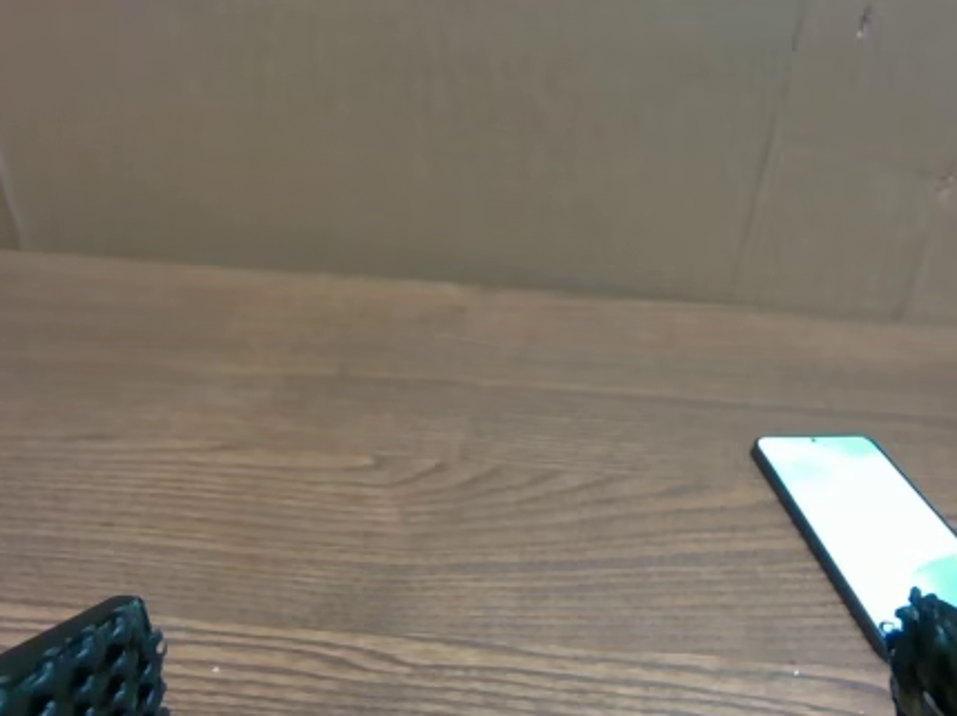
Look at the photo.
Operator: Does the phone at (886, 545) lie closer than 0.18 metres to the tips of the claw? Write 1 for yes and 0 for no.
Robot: 0
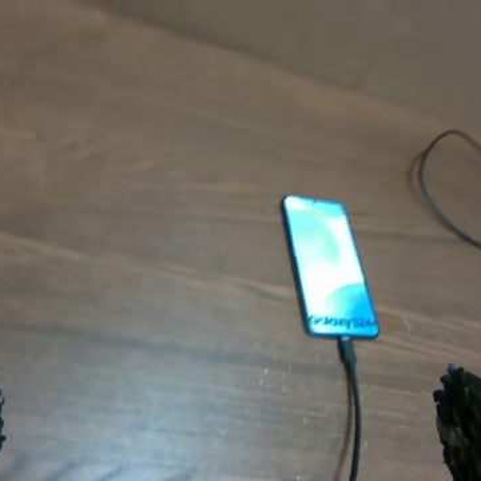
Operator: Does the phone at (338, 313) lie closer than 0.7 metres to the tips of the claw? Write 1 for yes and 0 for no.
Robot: 1
